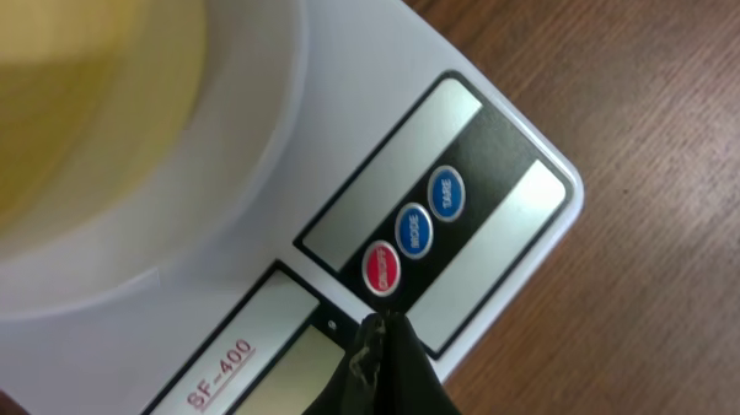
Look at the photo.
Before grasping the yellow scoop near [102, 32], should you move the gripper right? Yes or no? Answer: No
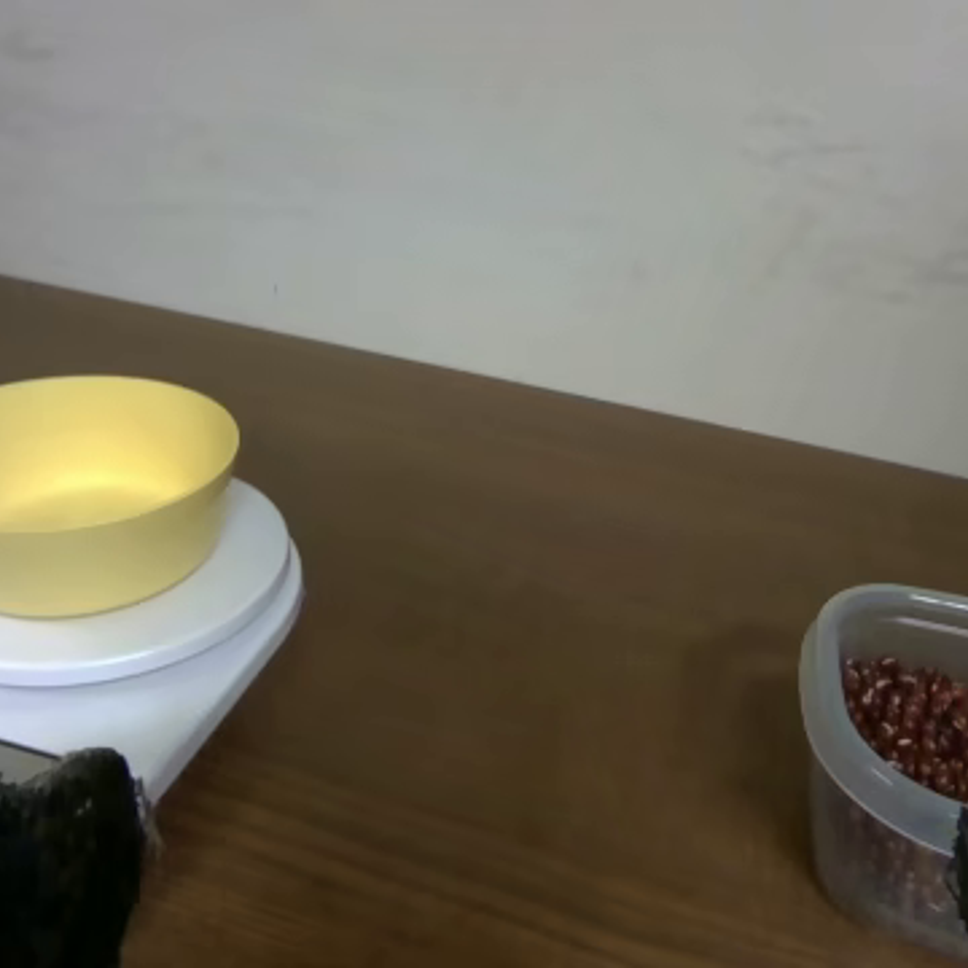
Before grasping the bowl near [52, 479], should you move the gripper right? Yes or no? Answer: No
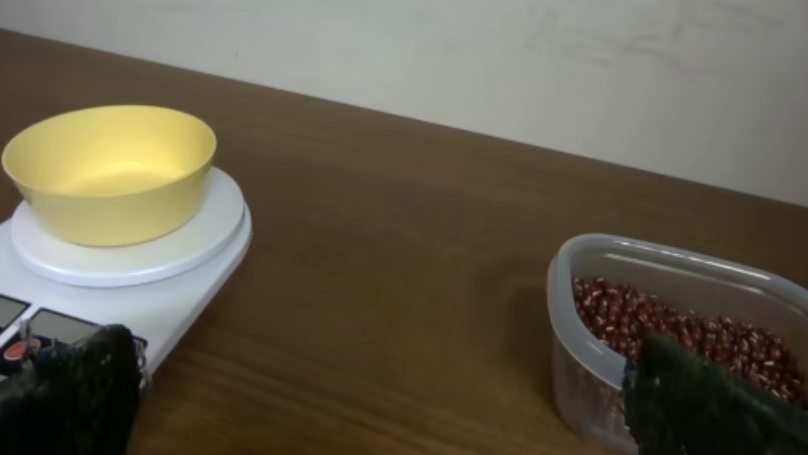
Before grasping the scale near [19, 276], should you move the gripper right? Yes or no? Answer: No
